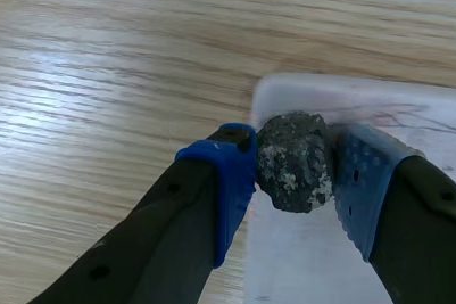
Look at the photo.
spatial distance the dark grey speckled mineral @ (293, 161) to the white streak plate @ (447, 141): 4.1 centimetres.
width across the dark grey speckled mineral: 2.2 centimetres.
